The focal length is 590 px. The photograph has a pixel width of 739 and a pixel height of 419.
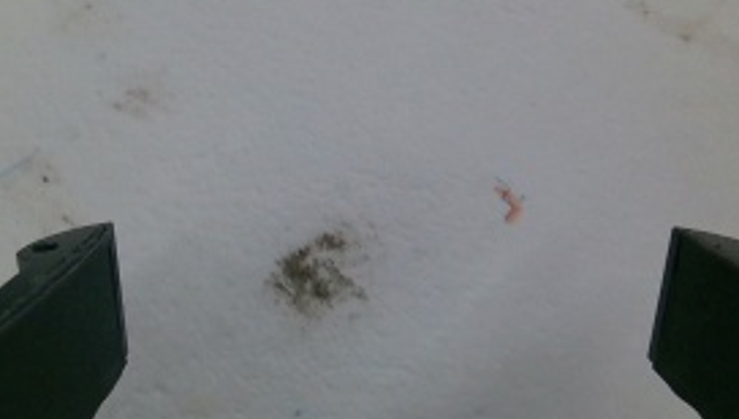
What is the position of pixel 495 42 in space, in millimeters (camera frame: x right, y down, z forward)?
(39, -52, 189)

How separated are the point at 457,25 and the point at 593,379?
11.3 centimetres

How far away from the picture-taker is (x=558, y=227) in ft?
0.522

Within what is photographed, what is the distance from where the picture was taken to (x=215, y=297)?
0.456 ft

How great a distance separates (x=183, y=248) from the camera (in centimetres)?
14.4

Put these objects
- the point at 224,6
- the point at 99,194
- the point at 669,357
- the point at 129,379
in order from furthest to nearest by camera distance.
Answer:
the point at 224,6, the point at 99,194, the point at 129,379, the point at 669,357

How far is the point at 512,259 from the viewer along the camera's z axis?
0.502 feet

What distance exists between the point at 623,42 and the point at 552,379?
0.115 m

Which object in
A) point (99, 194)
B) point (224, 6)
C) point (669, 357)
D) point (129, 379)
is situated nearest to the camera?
point (669, 357)

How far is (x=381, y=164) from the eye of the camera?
16.3 centimetres

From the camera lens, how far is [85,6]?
178 mm

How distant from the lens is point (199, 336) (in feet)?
0.441

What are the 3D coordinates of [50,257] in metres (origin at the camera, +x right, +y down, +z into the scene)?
(-0.045, 0.007, 0.081)

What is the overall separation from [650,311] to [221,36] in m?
0.142

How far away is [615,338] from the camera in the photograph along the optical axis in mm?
146

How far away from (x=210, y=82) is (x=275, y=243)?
0.055 metres

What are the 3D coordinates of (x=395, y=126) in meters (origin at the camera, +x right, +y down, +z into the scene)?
(0.007, -0.023, 0.169)

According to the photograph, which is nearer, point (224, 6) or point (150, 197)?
point (150, 197)

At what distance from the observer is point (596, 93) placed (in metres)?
0.183

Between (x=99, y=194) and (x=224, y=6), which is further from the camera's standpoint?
(x=224, y=6)

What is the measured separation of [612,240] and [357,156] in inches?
2.80

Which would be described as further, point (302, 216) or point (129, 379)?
point (302, 216)

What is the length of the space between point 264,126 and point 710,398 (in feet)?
0.396
